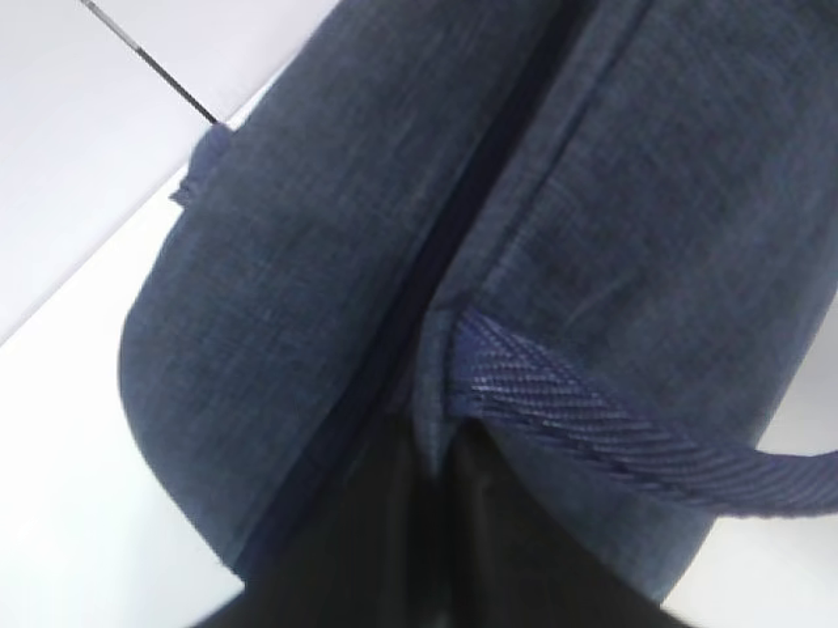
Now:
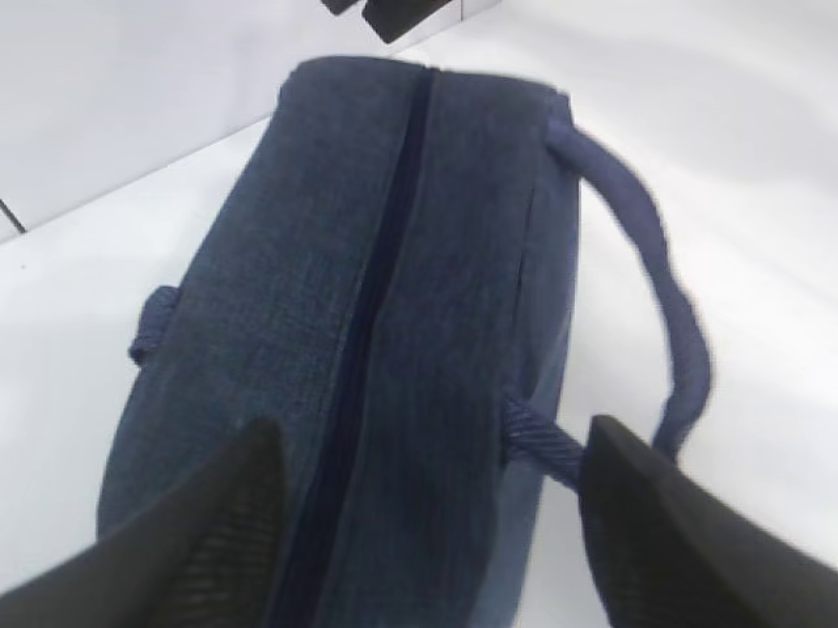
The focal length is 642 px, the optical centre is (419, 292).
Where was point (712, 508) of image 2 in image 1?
on the gripper
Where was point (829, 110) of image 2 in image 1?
out of view
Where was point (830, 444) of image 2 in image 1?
out of view
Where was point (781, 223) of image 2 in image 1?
out of view
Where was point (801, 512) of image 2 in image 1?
out of view
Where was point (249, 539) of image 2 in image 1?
on the gripper
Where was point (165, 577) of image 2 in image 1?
on the gripper
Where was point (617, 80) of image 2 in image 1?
out of view
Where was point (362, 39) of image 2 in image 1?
out of view
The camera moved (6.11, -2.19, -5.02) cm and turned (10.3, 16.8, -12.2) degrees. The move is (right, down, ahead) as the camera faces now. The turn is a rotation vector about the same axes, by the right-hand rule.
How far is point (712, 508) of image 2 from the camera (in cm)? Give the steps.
Match in image 1: it moves with the camera, so can't triangulate
Estimated depth ≈ 8.4 cm
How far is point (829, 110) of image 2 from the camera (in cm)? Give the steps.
Match in image 1: out of view, so can't triangulate
Estimated depth ≈ 50.8 cm
